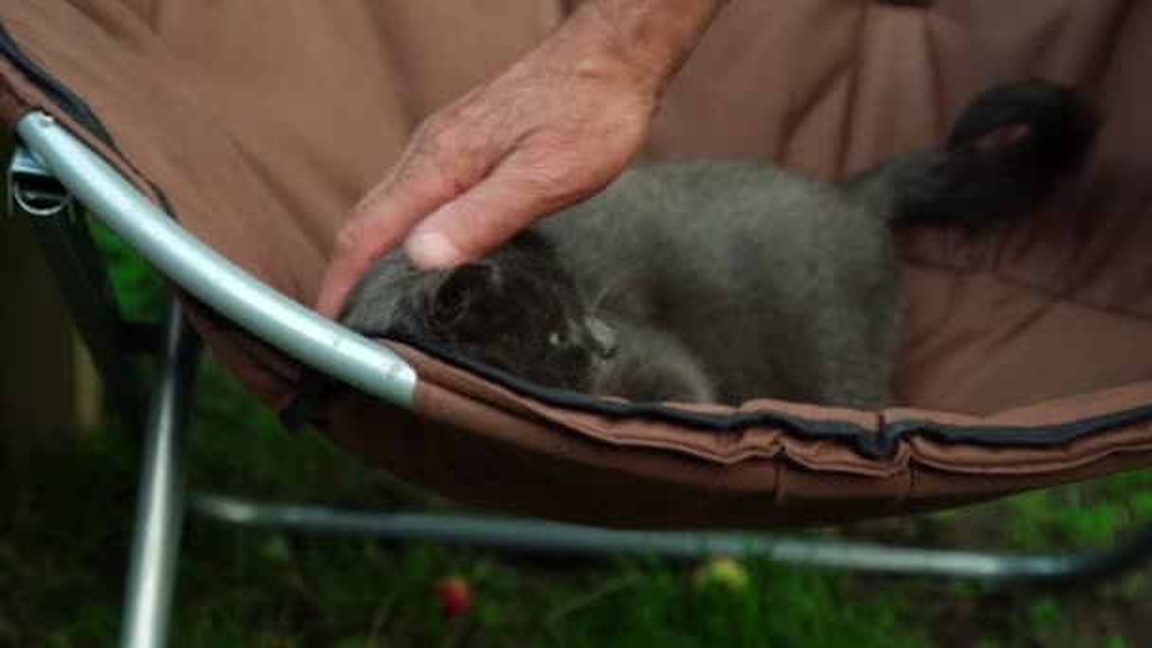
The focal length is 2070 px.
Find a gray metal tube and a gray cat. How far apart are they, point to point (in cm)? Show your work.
Gray metal tube: pixel (215, 271), depth ~ 75.1 cm
Gray cat: pixel (728, 270), depth ~ 102.0 cm
Difference across the image ~ 20.6 cm
Depth difference = 102.0 - 75.1 = 26.9 cm
Distance = sqrt(difference across the image**2 + depth difference**2) = sqrt(20.6**2 + 26.9**2) = 33.9 cm
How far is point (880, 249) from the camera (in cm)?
104.1
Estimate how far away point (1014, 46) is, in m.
1.058
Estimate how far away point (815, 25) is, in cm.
109.5
